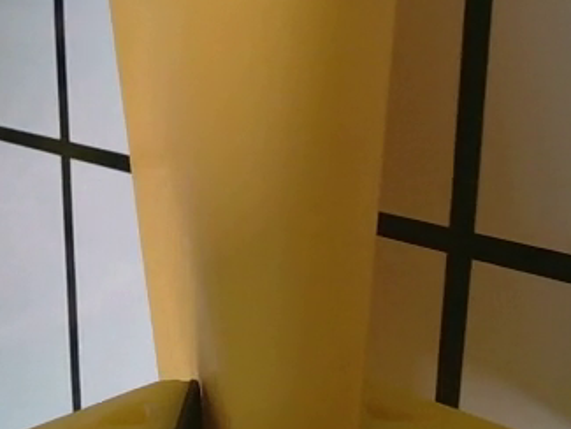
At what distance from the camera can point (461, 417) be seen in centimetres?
7.9

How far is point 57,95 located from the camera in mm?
161

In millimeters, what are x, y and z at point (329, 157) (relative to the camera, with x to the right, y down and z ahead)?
(4, -5, 64)

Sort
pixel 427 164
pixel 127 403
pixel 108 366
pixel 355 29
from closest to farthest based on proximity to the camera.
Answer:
pixel 355 29 < pixel 127 403 < pixel 427 164 < pixel 108 366

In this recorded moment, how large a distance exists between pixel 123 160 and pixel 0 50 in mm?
54

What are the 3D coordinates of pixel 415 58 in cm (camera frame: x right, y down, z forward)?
(1.9, -2.3, 10.2)

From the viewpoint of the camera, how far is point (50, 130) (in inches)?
6.52

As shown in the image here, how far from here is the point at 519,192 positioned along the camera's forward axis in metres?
0.097

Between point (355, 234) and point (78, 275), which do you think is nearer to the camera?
point (355, 234)

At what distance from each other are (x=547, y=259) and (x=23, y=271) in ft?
0.458

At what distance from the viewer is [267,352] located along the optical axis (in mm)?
69

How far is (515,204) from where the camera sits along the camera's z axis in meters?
0.098

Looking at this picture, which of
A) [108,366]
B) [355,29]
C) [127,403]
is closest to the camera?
[355,29]

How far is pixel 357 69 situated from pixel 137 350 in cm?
11.5

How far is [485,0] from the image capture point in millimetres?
94

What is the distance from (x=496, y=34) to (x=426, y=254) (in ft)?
0.113

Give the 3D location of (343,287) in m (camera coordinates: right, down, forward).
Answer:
(0.005, 0.007, 0.067)

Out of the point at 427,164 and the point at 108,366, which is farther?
the point at 108,366

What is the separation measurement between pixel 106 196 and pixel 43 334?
54mm

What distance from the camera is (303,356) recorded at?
0.068m

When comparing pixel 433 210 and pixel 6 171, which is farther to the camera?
pixel 6 171

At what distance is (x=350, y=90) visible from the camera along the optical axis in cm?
6.3
